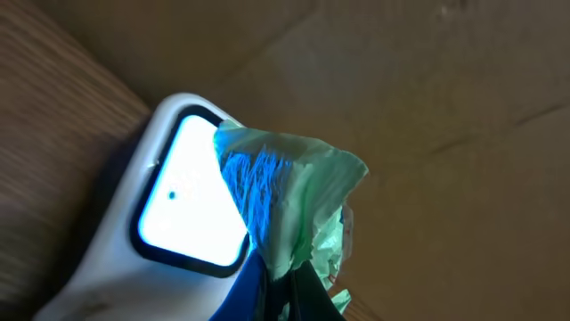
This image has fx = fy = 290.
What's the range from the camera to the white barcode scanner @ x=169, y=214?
It's 14.3 cm away.
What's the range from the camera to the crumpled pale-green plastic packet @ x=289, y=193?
It's 8.2 cm away.
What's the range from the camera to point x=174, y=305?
It's 14.1 cm away.
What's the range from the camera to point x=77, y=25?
It's 21.9 cm away.
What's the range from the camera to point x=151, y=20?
It's 21.7 cm away.
